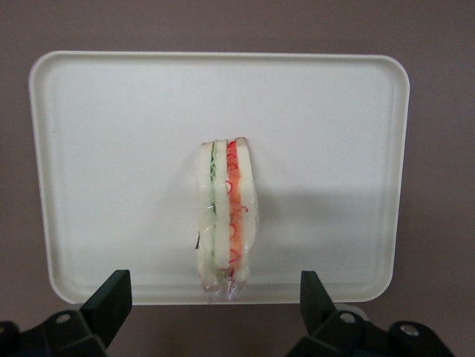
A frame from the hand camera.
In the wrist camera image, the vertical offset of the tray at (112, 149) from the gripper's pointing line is 64 millimeters up.
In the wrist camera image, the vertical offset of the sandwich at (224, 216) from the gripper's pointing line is 12 millimeters up.
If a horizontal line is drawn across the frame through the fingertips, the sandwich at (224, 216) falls above it.
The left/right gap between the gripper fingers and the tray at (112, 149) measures 118 millimeters to the left.
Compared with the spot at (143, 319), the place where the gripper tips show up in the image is higher.
